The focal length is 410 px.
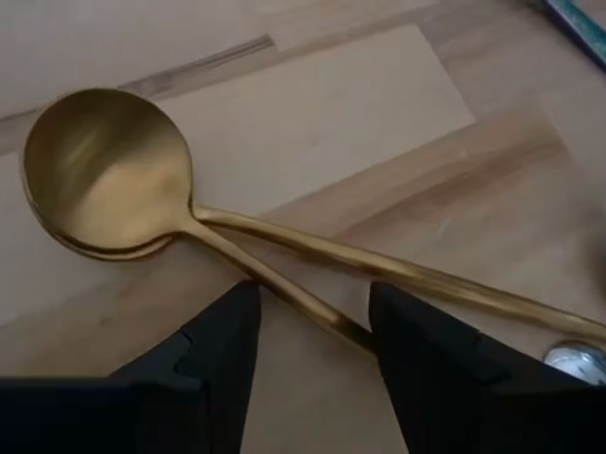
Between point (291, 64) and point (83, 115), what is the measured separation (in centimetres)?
6.5

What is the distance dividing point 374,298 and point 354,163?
0.150 ft

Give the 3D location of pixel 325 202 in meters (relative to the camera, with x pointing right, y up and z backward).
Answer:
(0.006, 0.007, -0.122)

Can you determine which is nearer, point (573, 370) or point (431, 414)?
point (431, 414)

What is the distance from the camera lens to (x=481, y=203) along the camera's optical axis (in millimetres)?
133

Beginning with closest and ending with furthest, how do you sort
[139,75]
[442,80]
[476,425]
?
[476,425] < [139,75] < [442,80]

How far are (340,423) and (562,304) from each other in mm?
79

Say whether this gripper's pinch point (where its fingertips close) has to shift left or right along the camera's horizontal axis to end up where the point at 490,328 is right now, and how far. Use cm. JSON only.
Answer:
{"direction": "right", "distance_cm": 5.1}

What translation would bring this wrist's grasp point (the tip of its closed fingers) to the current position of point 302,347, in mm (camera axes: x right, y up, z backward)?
(-5, -13, -1)

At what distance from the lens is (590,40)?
0.509 feet

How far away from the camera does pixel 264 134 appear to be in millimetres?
124

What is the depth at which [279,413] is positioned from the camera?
0.349ft

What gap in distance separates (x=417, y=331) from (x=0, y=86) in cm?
12.7

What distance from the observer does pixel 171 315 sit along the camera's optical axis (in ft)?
0.348

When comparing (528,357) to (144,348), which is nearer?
(528,357)

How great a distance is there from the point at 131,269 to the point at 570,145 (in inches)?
5.85

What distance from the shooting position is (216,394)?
0.199 ft

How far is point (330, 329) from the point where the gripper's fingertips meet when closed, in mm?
9

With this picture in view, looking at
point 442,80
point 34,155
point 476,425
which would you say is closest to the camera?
point 476,425

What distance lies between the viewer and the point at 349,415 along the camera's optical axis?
11.0cm

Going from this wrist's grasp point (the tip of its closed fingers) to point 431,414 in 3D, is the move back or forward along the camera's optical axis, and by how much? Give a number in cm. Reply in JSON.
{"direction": "back", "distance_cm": 3.6}

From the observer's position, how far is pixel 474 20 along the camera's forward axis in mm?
150

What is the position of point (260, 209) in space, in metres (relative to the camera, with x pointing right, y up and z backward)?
(-0.012, 0.005, -0.118)

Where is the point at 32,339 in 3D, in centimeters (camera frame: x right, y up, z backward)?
(-6.8, -2.8, -9.8)

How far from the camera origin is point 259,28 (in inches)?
5.18

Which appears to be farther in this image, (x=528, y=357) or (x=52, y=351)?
(x=52, y=351)

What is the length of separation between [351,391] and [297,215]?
5.1cm
